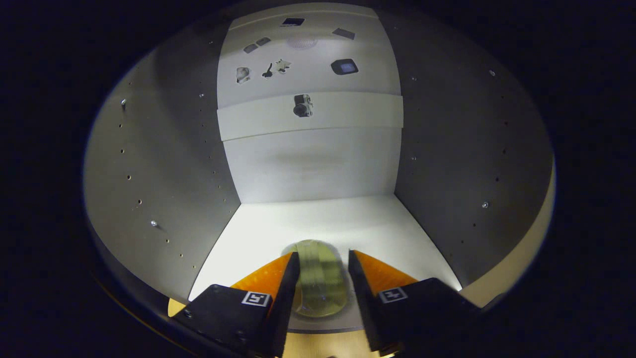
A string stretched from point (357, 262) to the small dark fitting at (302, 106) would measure 26.4 centimetres.
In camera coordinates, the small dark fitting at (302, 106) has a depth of 24.1 centimetres.
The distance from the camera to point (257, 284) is 9.1 centimetres.
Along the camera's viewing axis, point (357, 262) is 12.9 centimetres out.
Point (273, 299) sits 7.4 centimetres from the camera.
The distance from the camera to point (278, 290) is 8.7 centimetres.
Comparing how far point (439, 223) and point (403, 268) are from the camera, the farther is point (439, 223).
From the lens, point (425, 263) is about 15.1 centimetres away.
